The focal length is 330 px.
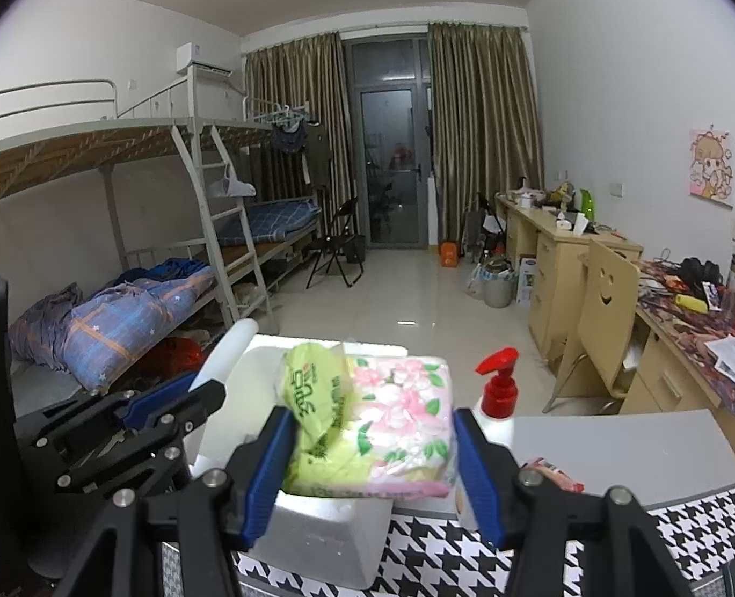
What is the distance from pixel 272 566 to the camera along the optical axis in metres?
0.232

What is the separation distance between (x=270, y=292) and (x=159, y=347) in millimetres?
1368

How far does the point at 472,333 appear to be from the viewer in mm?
2064

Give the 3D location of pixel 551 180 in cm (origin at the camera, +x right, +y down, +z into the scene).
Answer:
(183.8, -123.3, 280.3)

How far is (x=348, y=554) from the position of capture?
165mm

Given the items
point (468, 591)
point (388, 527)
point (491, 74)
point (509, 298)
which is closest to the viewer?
point (468, 591)

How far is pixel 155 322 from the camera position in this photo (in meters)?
1.191

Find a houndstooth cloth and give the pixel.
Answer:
(478,564)

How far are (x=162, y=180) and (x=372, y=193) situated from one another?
2326mm

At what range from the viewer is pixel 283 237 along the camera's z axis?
2.911 metres

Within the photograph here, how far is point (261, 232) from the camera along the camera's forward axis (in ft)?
9.648

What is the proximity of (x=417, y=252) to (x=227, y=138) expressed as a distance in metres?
2.401

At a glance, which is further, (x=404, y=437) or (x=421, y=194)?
(x=421, y=194)

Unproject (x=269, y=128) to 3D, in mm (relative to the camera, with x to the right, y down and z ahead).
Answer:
(-812, -1441, 2418)

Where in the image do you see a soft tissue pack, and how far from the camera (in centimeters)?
(370, 420), 10.5 centimeters

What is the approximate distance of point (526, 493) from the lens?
0.205 ft

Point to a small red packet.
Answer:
(553,471)

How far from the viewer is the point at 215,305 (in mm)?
2254

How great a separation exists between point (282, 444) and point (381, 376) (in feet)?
0.146

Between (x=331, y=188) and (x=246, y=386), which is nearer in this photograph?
(x=246, y=386)
